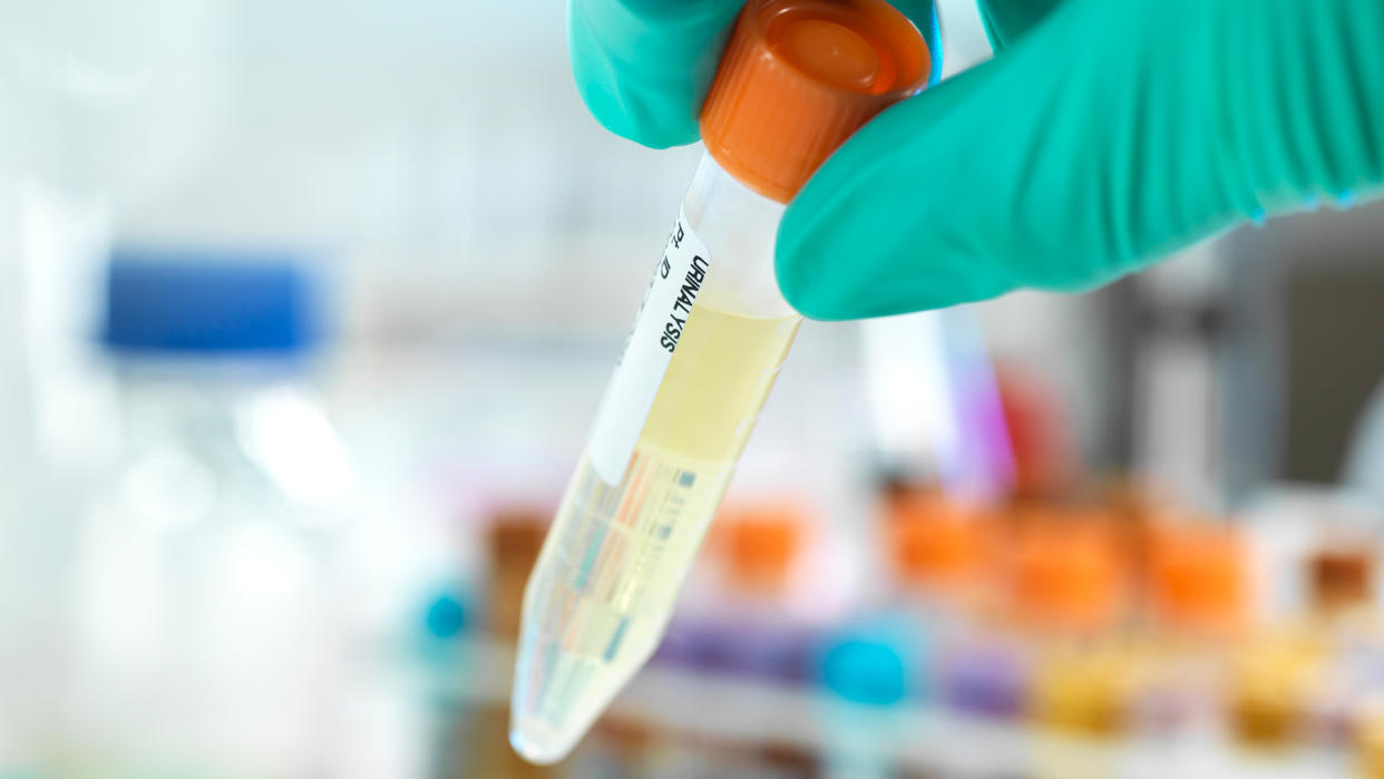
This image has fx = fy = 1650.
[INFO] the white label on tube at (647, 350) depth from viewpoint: 208 mm.
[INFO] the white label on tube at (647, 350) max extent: 35 mm.
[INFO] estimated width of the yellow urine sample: 18 mm.
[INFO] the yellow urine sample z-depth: 215 mm.
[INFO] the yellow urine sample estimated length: 64 mm.
